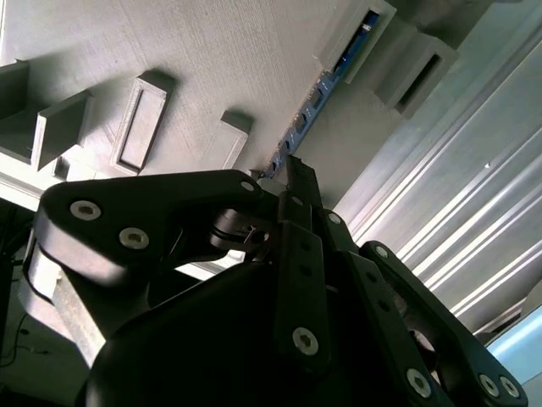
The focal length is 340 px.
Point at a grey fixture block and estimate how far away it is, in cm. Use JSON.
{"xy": [153, 86], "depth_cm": 17.1}
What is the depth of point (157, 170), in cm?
21.1
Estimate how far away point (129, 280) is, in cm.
7.1
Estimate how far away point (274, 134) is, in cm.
19.5
